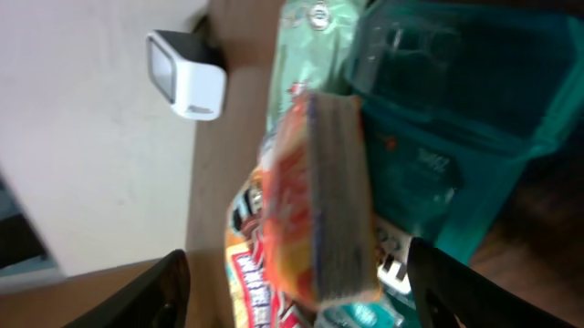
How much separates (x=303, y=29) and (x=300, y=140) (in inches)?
3.03

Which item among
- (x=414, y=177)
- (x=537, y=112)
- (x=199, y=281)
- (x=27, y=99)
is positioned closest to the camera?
(x=537, y=112)

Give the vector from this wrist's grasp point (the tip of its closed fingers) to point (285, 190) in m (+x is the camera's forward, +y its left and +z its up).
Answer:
(0.006, 0.001, 0.025)

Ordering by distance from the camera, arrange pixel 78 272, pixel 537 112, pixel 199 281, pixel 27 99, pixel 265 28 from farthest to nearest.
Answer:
pixel 78 272, pixel 199 281, pixel 27 99, pixel 265 28, pixel 537 112

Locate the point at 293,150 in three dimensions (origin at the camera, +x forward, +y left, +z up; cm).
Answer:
(10.0, -0.1, 0.4)

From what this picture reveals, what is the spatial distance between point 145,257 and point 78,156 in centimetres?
51.6

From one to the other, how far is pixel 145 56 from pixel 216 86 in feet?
0.597

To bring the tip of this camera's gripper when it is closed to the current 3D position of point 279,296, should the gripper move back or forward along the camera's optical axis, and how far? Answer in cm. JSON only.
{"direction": "forward", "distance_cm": 8.5}

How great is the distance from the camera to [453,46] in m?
0.075

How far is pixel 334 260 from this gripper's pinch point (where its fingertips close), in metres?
0.016

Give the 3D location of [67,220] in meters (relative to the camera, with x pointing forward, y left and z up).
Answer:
(0.720, 0.543, -0.141)

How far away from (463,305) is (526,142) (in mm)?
41

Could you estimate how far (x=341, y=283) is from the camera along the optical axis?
3.46 inches

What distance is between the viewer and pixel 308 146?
95 mm

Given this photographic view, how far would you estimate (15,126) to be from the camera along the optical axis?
496mm

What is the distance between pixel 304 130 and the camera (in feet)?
0.318

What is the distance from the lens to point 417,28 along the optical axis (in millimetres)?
82

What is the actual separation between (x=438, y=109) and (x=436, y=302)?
54mm

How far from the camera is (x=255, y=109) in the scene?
0.301 m

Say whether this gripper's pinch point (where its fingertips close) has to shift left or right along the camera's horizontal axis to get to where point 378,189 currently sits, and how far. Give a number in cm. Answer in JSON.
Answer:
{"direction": "right", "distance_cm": 3.1}

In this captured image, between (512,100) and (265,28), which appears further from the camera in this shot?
(265,28)

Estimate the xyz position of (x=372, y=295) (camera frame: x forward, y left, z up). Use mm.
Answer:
(91, -26, -41)

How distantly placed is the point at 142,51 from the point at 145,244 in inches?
26.09

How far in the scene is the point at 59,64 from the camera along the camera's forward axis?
443 millimetres

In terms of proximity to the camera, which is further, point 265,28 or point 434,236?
point 265,28

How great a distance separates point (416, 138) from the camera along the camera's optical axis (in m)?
0.089
